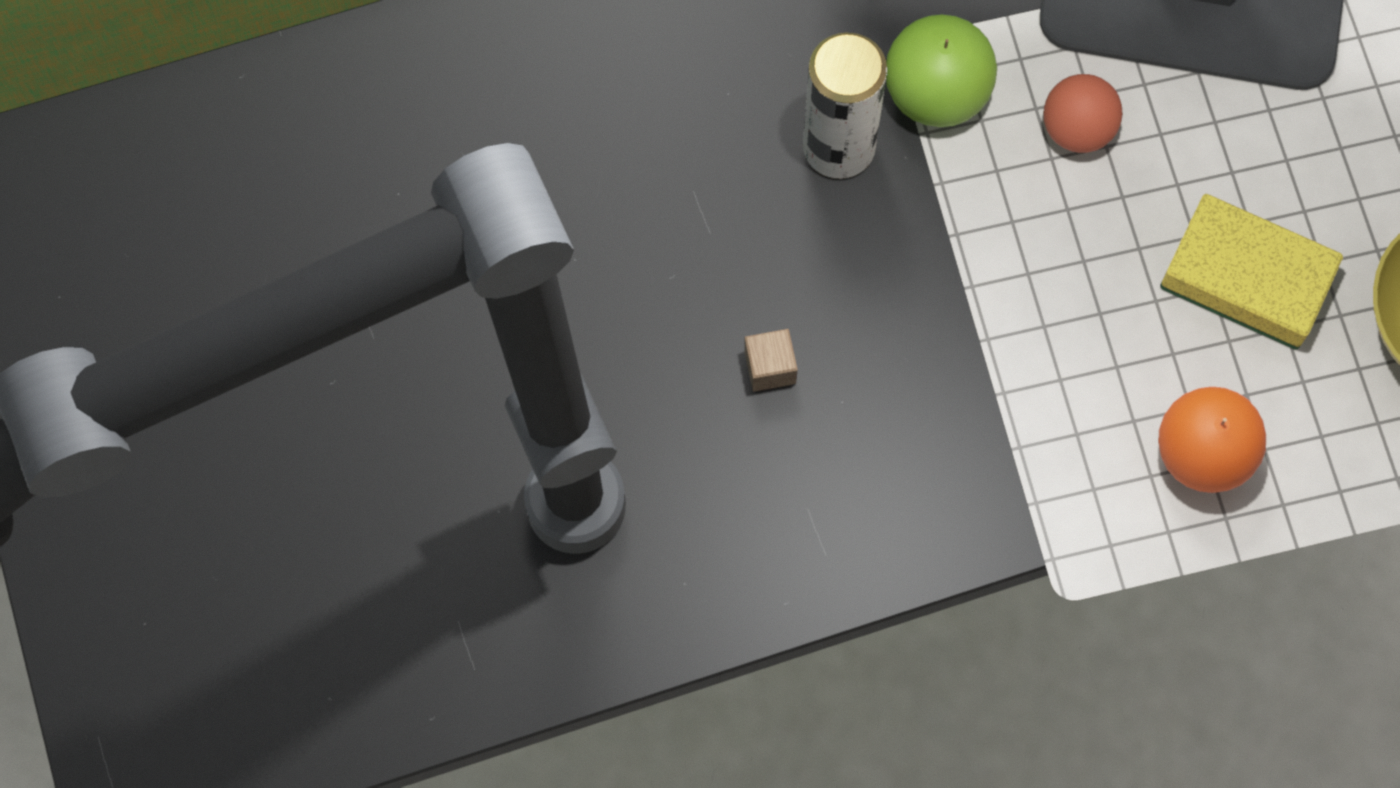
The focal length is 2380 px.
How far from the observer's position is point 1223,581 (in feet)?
8.044

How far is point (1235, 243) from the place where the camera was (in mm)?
1679

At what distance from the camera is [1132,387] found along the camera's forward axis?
1.679 meters

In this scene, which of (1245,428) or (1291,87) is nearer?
(1245,428)

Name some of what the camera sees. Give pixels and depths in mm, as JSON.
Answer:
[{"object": "sponge", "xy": [1251, 271], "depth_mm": 1672}, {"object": "block", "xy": [770, 360], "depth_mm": 1655}]

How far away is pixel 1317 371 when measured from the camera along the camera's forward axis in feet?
5.517

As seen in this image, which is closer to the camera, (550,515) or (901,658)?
(550,515)

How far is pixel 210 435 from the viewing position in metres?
1.673

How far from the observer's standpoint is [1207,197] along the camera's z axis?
1.691m

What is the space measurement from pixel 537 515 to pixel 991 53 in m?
0.465

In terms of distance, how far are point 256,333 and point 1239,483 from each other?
0.748 m

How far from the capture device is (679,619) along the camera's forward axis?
162.8cm

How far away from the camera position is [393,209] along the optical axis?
1.728 meters

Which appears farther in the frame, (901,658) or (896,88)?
(901,658)

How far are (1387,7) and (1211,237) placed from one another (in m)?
0.251

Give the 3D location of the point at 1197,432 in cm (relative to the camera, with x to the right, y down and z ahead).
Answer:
(33.5, 2.6, 160.0)

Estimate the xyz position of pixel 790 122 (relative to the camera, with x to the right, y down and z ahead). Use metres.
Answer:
(0.067, -0.200, 1.748)

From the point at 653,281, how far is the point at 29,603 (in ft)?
1.605
